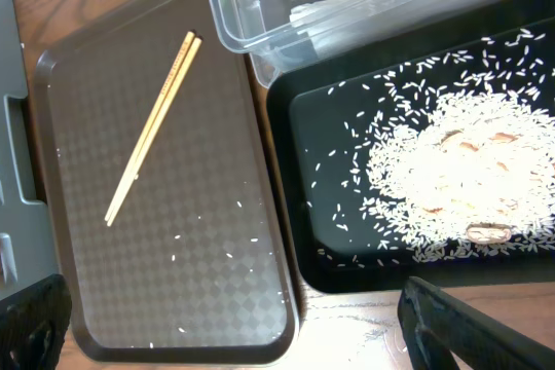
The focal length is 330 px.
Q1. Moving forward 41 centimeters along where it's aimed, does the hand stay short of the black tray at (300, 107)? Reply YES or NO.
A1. NO.

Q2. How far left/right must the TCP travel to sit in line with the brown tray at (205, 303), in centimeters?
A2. Left by 2.8 centimeters.

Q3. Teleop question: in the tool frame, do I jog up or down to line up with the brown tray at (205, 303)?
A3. Down.

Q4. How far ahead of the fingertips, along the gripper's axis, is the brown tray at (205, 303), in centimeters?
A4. 20.0 centimeters.

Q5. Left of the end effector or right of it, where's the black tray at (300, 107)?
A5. Right.

